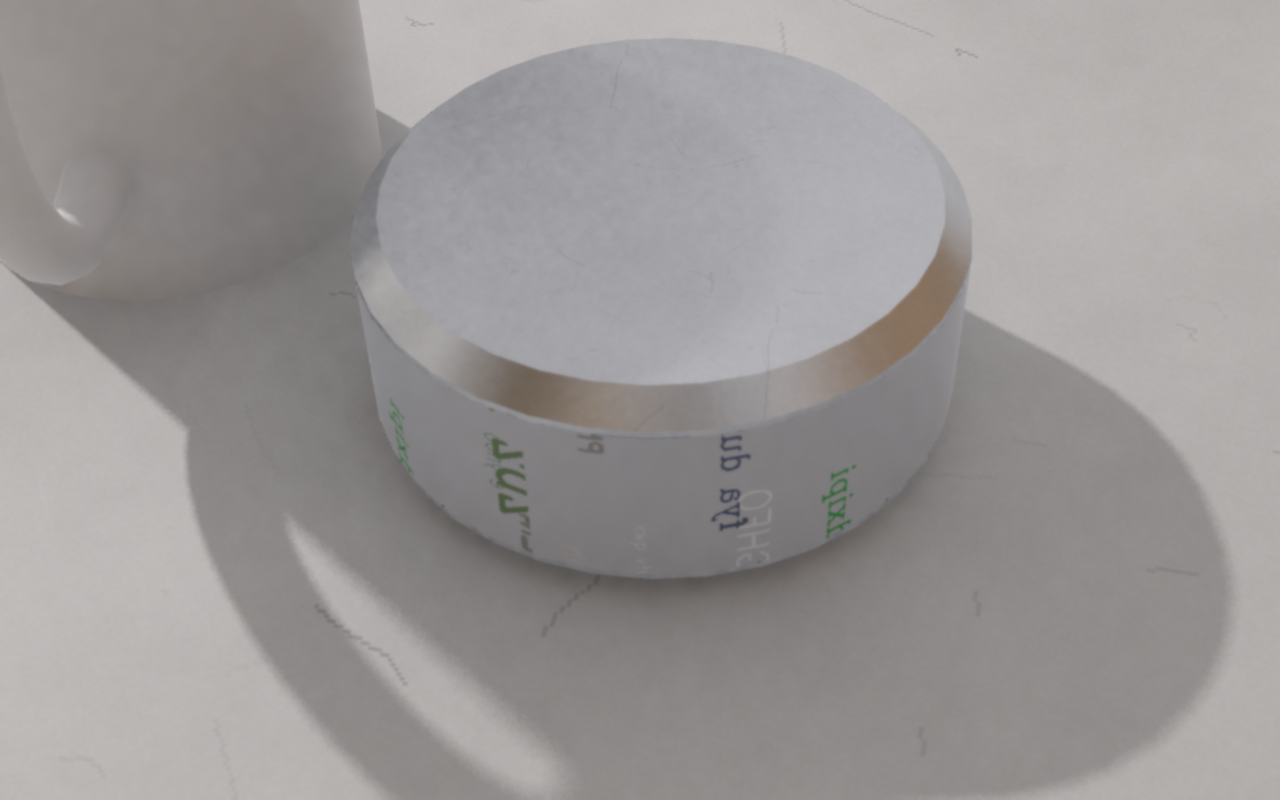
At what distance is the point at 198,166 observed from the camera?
0.848 feet

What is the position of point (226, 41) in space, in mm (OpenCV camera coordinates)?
(-60, -52, 248)

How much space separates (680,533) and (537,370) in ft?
0.095

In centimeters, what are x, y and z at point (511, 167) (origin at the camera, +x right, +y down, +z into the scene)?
(-1.8, -3.2, 23.7)

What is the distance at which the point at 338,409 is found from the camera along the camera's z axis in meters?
0.254

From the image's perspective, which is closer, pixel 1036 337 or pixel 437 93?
pixel 1036 337

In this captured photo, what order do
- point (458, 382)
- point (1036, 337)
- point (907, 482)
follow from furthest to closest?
point (1036, 337) → point (907, 482) → point (458, 382)

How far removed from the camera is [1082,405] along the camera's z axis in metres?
0.251

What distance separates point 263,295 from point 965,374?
0.364ft

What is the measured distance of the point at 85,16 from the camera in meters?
0.237

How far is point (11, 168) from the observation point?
0.698 feet

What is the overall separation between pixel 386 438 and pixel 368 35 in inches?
4.35

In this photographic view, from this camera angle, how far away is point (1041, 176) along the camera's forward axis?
11.47 inches

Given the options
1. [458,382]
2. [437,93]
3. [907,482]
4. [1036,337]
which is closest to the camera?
[458,382]

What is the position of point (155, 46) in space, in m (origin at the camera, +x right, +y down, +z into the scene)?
(-0.069, -0.050, 0.243)

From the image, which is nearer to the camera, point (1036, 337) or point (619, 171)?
point (619, 171)

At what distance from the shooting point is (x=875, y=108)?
24.6cm

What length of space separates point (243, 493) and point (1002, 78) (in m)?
0.159

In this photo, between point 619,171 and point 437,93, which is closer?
point 619,171

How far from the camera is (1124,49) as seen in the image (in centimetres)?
31.9

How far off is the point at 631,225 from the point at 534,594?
0.051 metres

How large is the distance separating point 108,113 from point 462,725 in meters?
0.105

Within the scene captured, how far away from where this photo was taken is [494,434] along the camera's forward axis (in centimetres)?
21.3
